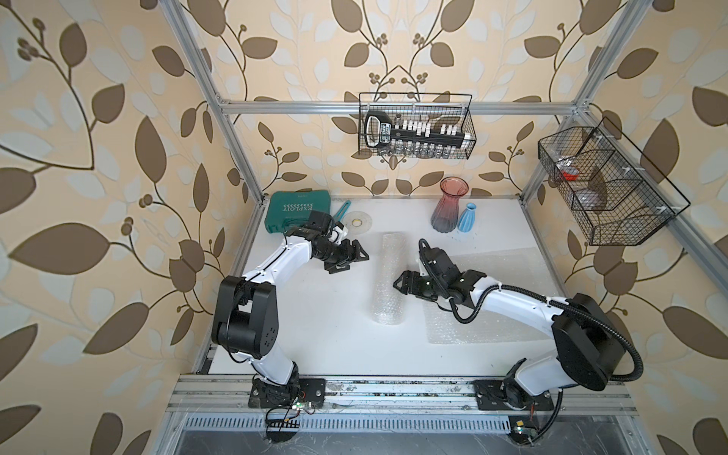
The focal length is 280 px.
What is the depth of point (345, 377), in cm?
78.9
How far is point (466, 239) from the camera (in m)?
1.093
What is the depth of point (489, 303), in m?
0.580
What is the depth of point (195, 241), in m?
0.852
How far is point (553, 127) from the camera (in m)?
1.004
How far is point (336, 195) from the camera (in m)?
1.265
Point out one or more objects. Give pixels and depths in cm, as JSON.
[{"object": "red item in basket", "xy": [568, 174], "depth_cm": 82.1}, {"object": "black socket bit holder", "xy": [408, 137], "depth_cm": 85.2}]
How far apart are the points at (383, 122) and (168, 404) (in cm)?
97.7
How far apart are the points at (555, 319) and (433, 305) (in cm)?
47.8
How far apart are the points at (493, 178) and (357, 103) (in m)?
0.661
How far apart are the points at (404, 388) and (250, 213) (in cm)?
93.4
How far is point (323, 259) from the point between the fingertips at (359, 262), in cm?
14.7
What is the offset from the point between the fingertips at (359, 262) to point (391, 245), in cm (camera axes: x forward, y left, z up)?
8.9, -10.7, 5.0
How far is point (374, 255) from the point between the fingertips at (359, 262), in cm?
15.9
